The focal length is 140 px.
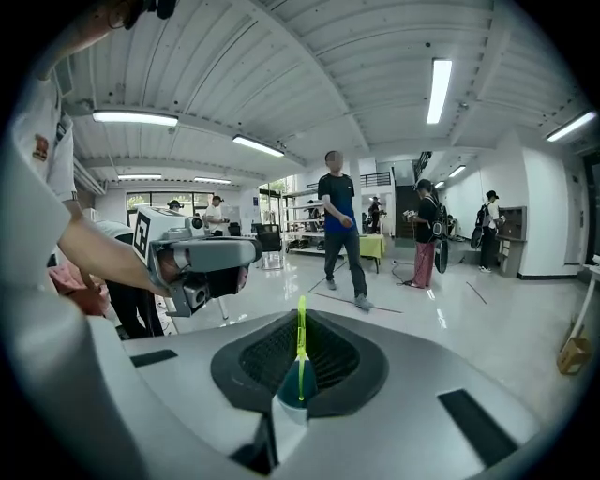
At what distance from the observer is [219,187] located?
5311 mm

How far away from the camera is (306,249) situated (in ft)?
13.083

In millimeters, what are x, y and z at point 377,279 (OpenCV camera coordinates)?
(1268, 657, 2194)

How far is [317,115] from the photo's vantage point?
203.7cm

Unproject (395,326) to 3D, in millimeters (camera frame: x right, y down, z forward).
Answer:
(935, 864, 1152)

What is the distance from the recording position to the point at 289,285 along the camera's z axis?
225.4 centimetres

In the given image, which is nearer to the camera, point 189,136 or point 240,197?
point 189,136

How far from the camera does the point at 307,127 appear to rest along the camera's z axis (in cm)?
240.0

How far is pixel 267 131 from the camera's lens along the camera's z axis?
2.437 metres

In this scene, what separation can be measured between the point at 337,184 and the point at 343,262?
2062 mm

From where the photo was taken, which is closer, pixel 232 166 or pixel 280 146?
pixel 280 146

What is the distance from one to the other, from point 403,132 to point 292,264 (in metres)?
3.942

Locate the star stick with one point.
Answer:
[301,352]

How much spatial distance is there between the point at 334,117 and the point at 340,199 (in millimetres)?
1780

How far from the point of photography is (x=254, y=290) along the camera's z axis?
2.116 m

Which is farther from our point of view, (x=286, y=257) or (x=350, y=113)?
(x=286, y=257)

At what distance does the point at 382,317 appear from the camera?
1.325m

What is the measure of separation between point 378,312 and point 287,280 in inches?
59.93
